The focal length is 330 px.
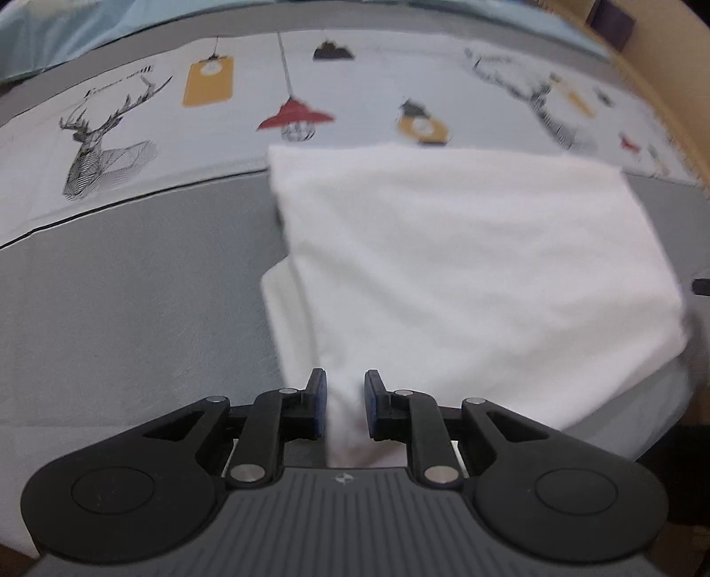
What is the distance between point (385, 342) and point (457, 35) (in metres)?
0.59

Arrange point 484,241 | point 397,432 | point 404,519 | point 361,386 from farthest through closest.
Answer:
1. point 484,241
2. point 361,386
3. point 397,432
4. point 404,519

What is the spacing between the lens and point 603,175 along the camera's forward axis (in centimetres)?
33.7

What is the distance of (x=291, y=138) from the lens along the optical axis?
29.7 cm

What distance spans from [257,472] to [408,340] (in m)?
0.16

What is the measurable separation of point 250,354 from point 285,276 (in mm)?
61

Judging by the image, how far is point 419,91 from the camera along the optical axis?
35.1 cm

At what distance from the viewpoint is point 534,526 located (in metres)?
0.04

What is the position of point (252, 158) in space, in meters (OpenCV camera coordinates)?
(-0.090, -0.131, 0.283)

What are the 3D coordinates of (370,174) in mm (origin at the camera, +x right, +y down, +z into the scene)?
(18, -97, 248)

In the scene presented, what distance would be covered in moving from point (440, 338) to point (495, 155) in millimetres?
225

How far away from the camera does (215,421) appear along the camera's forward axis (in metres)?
0.08

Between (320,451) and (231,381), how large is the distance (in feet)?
0.25

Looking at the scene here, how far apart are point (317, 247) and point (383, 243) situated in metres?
0.05

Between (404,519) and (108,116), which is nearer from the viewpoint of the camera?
(404,519)

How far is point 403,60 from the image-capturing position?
379 mm

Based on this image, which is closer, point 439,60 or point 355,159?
point 355,159

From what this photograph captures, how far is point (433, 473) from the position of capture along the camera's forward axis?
0.198ft

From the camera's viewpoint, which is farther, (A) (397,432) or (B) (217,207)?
(B) (217,207)

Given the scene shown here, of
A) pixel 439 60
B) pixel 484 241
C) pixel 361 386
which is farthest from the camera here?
pixel 439 60

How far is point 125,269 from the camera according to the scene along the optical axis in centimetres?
23.4

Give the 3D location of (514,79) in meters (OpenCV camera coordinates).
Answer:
(0.273, -0.360, 0.406)

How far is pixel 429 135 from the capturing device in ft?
1.05
